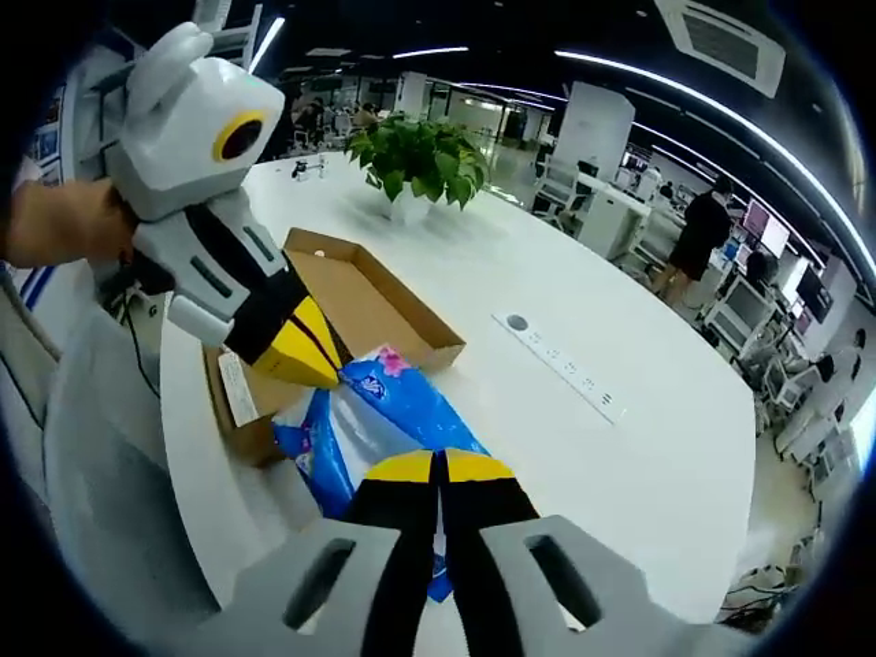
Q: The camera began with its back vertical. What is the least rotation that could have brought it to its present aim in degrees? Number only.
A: 43
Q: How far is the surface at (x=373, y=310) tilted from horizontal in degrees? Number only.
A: 29
